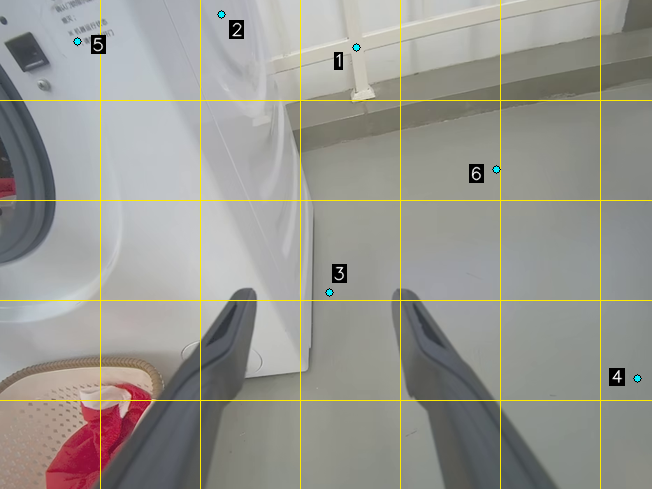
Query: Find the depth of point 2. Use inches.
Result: 12.0 inches.
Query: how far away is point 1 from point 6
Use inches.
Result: 18.3 inches.
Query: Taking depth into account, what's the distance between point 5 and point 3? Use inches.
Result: 18.0 inches.
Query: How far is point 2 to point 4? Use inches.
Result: 22.3 inches.
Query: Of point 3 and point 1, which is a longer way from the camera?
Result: Point 1.
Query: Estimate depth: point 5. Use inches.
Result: 7.6 inches.
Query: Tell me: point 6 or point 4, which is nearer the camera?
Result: Point 4.
